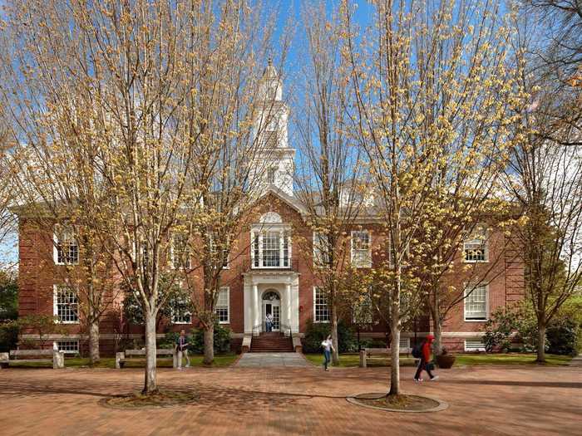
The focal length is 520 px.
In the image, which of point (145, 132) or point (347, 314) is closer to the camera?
point (145, 132)

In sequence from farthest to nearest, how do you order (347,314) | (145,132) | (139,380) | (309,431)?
(347,314) → (139,380) → (145,132) → (309,431)

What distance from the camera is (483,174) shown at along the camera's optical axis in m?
12.8

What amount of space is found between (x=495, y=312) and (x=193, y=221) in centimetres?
2205

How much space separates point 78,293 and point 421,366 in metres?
14.8

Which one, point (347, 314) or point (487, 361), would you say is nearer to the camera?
point (487, 361)

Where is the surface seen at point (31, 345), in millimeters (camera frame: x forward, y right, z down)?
(29375, -14589, 7143)

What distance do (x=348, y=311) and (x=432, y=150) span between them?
61.5 ft

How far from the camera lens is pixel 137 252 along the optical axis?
1302cm

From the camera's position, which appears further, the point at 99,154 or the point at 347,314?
the point at 347,314

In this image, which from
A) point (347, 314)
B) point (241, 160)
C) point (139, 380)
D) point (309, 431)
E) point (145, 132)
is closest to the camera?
point (309, 431)

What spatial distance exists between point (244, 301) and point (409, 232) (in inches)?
806

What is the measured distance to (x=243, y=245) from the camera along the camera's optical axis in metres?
31.9

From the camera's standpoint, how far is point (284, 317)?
32.1m

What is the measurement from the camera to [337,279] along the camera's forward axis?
20641 mm

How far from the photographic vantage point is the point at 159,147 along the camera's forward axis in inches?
496

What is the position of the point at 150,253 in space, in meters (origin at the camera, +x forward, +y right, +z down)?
(13.43, -3.62, 0.92)

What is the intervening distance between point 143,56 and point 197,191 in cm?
385

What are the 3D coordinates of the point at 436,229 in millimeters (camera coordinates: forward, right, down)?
(13500, 3744, 300)

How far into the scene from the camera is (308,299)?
32156 millimetres

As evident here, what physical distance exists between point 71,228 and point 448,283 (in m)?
15.6

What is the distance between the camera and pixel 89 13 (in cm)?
1313

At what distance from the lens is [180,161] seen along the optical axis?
578 inches
